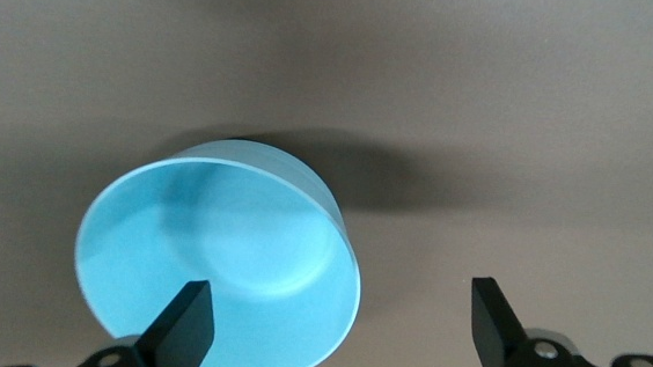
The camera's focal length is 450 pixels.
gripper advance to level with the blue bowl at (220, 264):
6.9 cm
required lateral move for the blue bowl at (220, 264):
left
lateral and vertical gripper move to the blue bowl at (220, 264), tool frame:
left: 6.8 cm, then down: 2.1 cm
